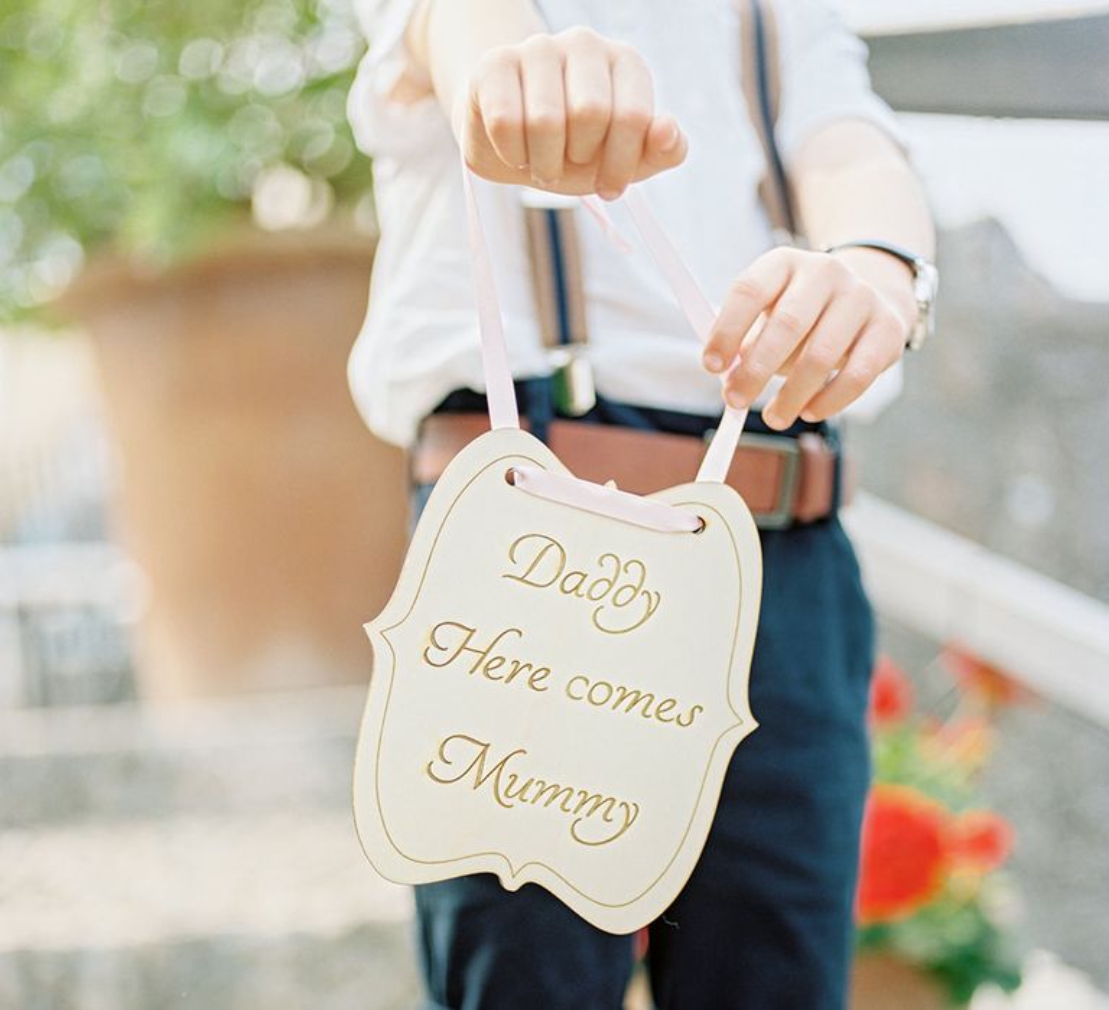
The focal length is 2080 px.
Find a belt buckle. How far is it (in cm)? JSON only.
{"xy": [786, 479], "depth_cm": 106.6}
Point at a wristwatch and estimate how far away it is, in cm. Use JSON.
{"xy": [919, 284], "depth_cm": 100.0}
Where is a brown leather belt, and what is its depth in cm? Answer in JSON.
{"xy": [666, 460], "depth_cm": 105.2}
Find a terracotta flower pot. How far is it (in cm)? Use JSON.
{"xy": [249, 463], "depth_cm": 200.1}
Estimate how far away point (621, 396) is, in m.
1.085
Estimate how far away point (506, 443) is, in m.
0.862
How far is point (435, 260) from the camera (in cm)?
109.0
